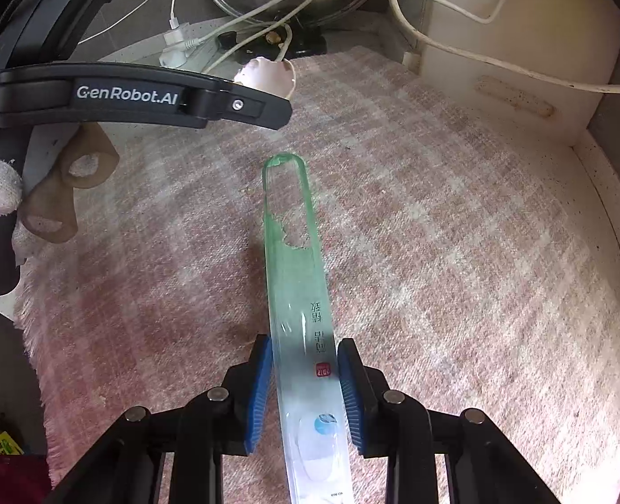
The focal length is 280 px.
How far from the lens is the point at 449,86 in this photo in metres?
0.246

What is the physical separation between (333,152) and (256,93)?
0.094m

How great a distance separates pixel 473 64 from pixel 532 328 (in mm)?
275

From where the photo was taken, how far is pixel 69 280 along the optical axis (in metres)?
0.157

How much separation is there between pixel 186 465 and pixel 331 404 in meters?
0.073

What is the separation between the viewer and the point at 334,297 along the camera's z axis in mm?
149

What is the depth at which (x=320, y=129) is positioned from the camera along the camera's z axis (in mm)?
215

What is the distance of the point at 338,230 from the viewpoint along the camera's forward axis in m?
0.170

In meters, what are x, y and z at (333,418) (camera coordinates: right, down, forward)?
(0.011, 0.069, 0.100)

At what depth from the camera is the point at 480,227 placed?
0.557ft

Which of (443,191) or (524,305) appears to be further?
(443,191)

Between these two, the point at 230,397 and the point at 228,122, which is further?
the point at 228,122

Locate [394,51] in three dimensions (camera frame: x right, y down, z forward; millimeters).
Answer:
(107, -254, 268)

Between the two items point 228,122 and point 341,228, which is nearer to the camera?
point 341,228

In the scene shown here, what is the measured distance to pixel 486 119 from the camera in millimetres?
235

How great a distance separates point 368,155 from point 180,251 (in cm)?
15.3

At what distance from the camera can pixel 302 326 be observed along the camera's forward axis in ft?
0.394
